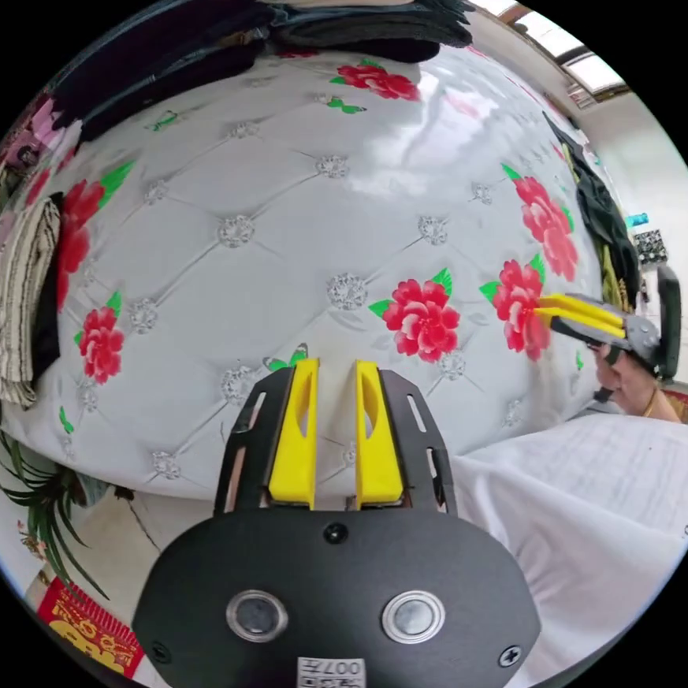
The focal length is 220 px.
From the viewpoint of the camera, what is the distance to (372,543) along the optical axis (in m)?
0.040

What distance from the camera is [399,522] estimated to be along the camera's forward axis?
4.5 centimetres

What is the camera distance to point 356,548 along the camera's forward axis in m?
0.039

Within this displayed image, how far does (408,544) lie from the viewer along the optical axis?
3.9 cm
